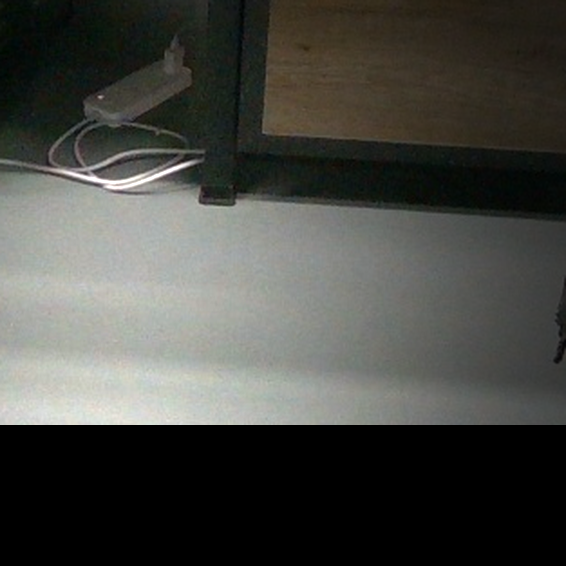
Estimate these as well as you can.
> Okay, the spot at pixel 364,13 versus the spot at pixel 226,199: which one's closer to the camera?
The spot at pixel 364,13
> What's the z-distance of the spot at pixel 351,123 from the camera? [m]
0.954 m
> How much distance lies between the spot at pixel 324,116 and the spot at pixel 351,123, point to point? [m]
0.038 m
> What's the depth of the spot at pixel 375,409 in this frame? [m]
0.788 m
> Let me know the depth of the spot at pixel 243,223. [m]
0.997 m
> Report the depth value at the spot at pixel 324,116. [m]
0.945 m
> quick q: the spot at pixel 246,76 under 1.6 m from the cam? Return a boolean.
True
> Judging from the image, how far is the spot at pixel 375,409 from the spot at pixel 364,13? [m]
0.448 m
